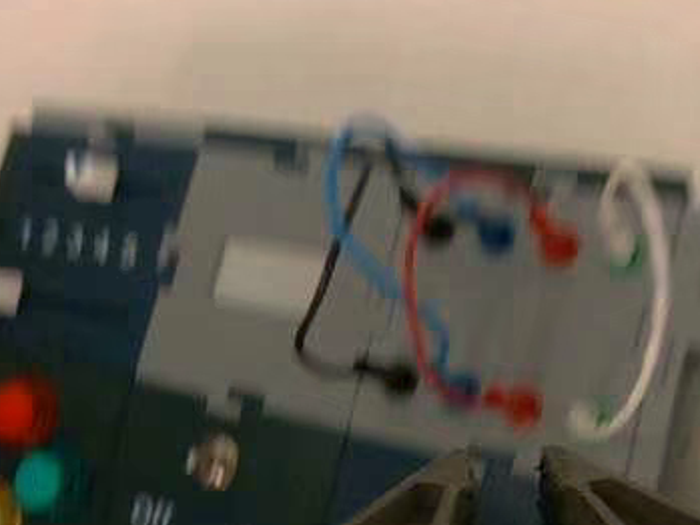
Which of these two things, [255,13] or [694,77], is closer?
[694,77]

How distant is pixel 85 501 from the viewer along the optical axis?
0.341 m

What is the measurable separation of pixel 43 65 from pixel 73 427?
28.3 centimetres

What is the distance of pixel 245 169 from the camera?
1.152 ft

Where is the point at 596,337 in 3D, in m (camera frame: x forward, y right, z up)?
(0.268, 0.080, -0.024)

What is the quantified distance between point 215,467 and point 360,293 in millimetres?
83

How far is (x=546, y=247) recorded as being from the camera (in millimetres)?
275

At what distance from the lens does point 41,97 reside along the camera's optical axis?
54.6 centimetres

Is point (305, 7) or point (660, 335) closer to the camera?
point (660, 335)

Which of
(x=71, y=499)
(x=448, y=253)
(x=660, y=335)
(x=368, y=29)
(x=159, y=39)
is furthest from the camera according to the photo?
(x=159, y=39)

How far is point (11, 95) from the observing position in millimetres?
559

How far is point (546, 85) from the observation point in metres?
0.397

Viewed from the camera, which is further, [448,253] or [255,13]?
[255,13]

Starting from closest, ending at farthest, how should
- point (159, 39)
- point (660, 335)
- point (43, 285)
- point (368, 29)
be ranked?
1. point (660, 335)
2. point (43, 285)
3. point (368, 29)
4. point (159, 39)

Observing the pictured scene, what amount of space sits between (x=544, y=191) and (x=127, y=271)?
175 millimetres

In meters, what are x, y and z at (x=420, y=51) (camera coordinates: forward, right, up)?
(0.434, 0.037, 0.105)

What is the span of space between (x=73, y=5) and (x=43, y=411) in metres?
0.297

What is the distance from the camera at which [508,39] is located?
413mm

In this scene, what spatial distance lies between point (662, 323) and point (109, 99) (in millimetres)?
372

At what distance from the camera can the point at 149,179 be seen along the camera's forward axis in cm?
37.1

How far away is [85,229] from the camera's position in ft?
1.244

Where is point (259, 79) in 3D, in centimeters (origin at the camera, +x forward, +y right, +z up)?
(47.4, -4.6, 9.7)

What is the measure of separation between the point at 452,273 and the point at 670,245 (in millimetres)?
75
